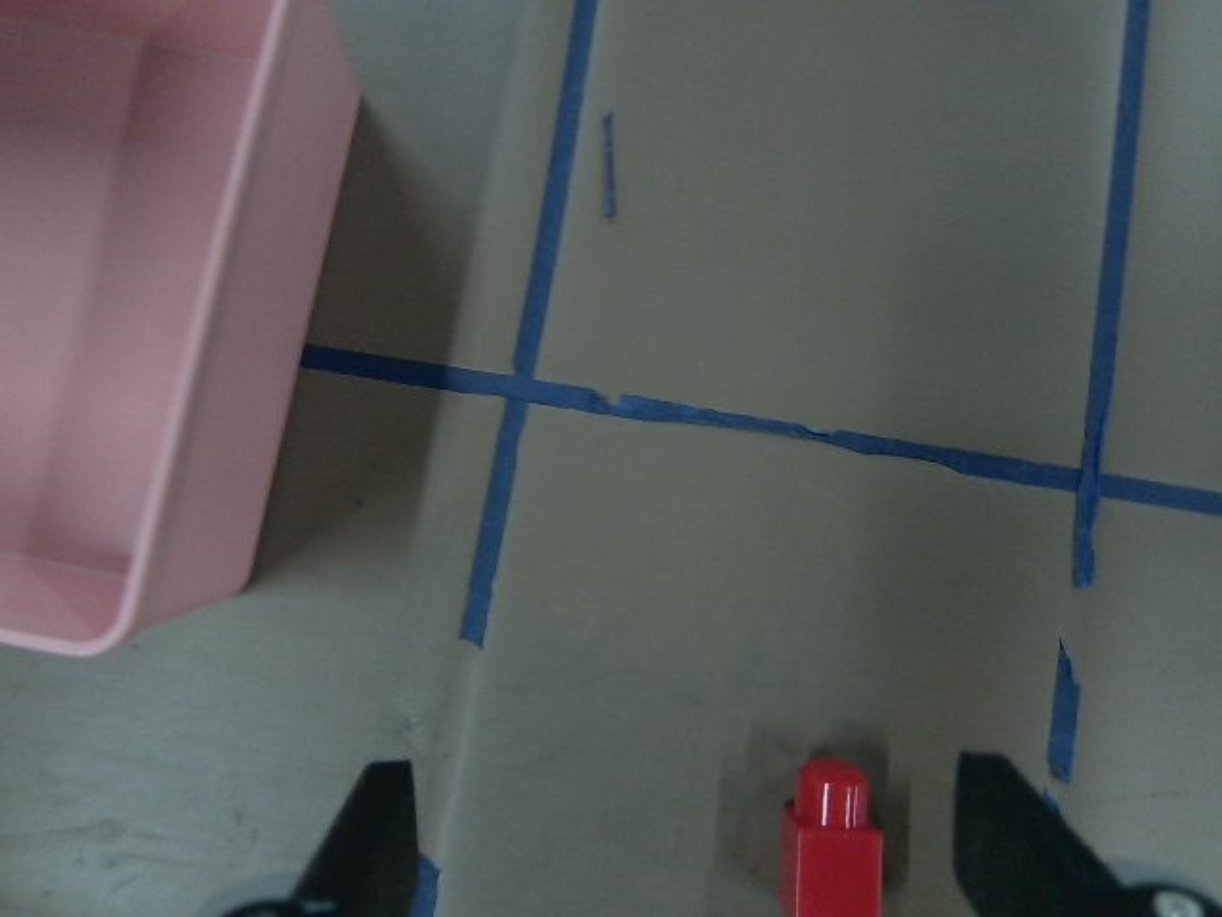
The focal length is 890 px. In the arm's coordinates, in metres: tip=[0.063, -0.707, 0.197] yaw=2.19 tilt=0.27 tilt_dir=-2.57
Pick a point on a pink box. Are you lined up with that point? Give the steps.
Pink box: pixel (176, 132)
Where the gripper would land: (641, 683)
Gap right in the picture ≈ -0.190 m
Gap up in the picture ≈ 0.230 m
Picture right, in the arm's axes = (cos(yaw), sin(yaw)) = (cos(2.19), sin(2.19)) = (-0.580, 0.814)
Picture up, in the arm's axes = (-sin(yaw), cos(yaw)) = (-0.814, -0.580)
Move = gap right × picture right + gap up × picture up = -0.190 × (-0.580, 0.814) + 0.230 × (-0.814, -0.580) = (-0.077, -0.288) m
Target = tip + move = (0.063, -0.707) + (-0.077, -0.288) = (-0.014, -0.995) m
Distance to move = √((-0.077)² + (-0.288)²) = 0.298 m
Lined up (within 0.02 m)? 0.298 ≥ 0.02, so no
